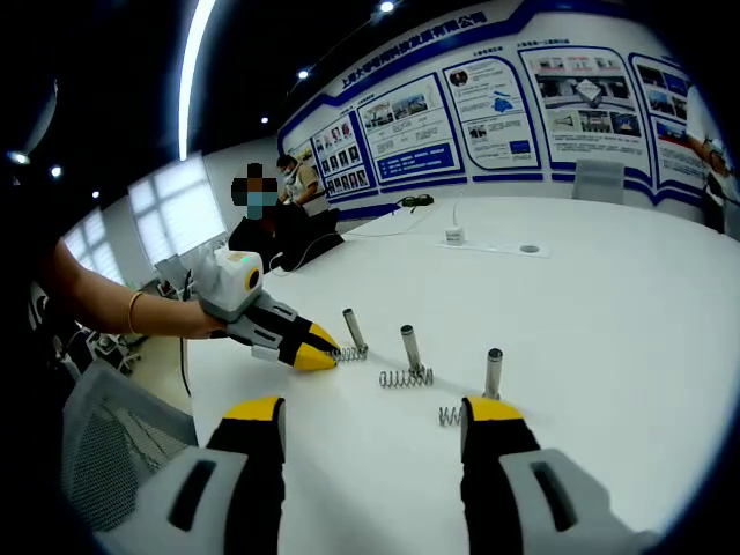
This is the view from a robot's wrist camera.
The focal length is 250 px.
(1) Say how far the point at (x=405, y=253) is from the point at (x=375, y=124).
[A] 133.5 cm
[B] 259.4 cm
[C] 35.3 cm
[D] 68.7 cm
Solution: B
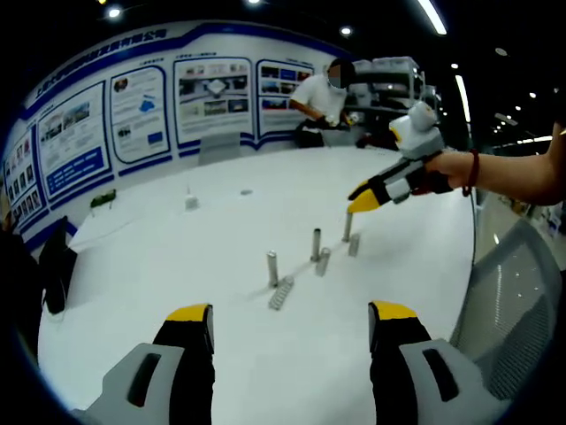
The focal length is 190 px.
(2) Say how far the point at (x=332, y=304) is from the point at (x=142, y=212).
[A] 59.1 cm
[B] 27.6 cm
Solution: A
